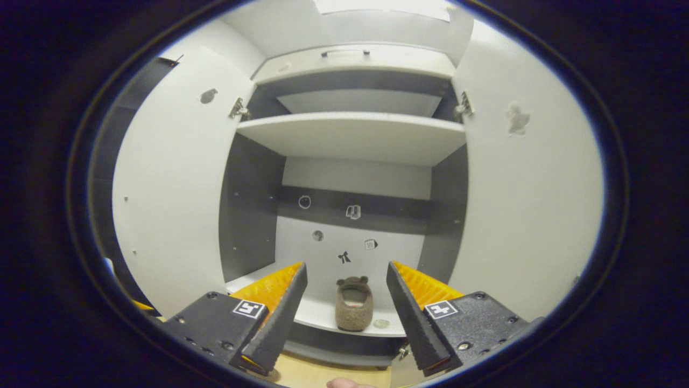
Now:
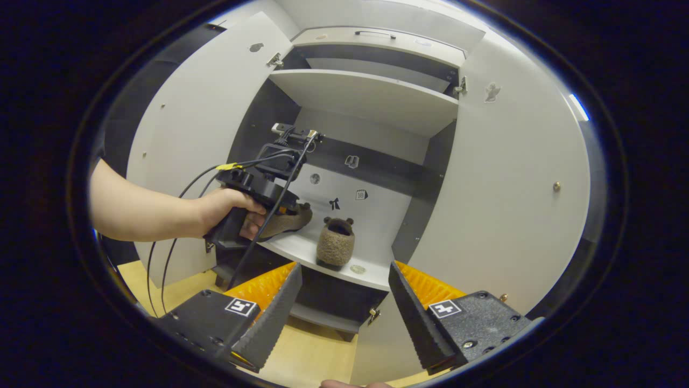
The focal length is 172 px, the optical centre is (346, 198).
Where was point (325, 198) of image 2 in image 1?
[333, 253]
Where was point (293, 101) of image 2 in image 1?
[273, 151]
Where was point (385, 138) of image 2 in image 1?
[384, 177]
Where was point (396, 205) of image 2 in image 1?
[410, 248]
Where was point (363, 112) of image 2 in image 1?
[353, 154]
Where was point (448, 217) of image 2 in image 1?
[473, 279]
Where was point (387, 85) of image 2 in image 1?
[376, 124]
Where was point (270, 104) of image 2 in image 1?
[248, 162]
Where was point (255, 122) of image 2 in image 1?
[237, 189]
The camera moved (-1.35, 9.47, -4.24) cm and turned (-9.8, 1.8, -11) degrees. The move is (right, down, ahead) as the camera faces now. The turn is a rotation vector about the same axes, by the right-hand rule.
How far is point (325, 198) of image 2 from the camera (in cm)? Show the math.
Match in image 1: (333, 253)
Lens distortion: too large to triangulate
Estimated depth ≈ 58.6 cm
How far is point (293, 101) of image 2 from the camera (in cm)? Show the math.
Match in image 1: (273, 151)
Lens distortion: too large to triangulate
Estimated depth ≈ 49.3 cm
